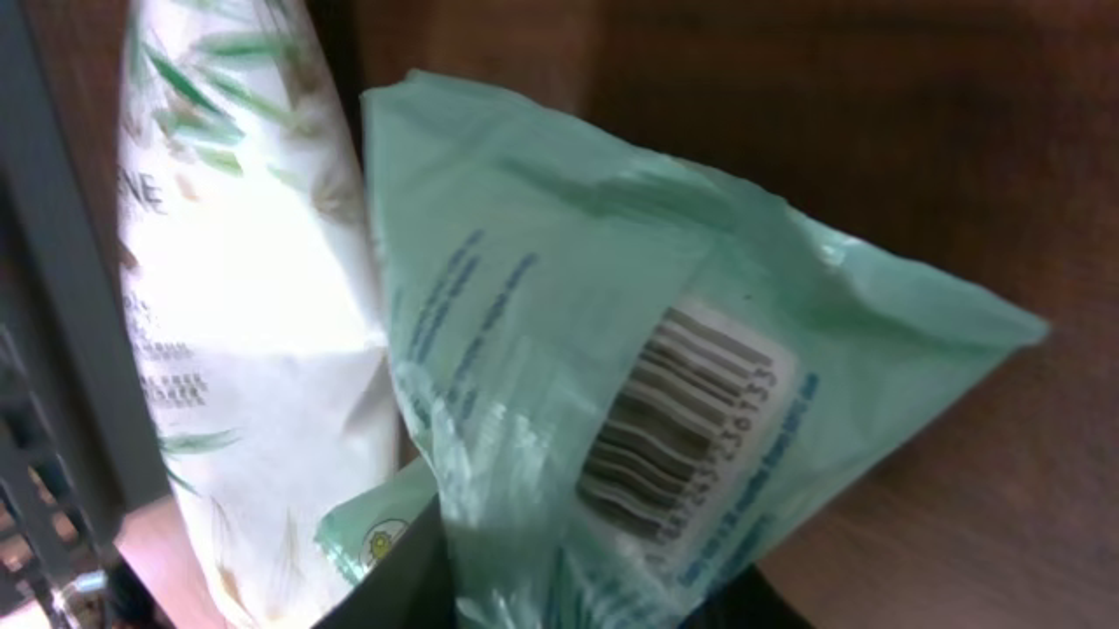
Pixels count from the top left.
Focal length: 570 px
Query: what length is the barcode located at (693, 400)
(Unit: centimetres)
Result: about 2.8 cm
